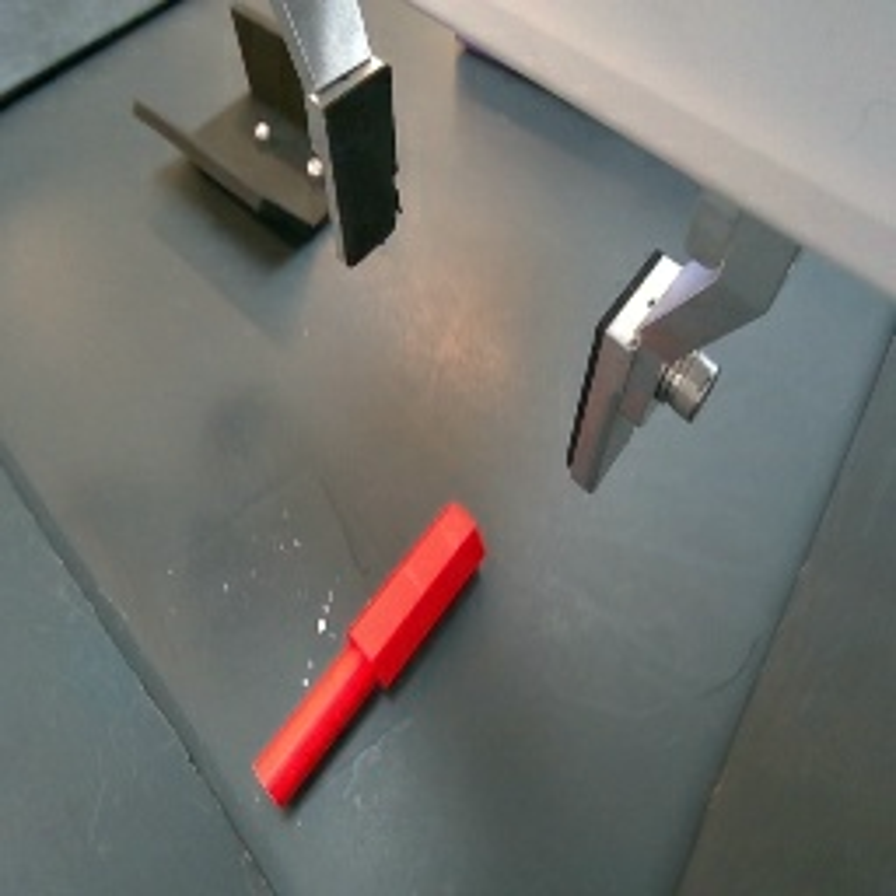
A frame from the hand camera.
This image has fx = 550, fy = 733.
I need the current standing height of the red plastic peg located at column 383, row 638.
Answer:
Roughly 2.0 centimeters
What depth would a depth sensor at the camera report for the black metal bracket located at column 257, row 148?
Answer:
Roughly 34.8 centimeters
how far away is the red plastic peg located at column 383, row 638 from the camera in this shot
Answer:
Roughly 19.2 centimeters
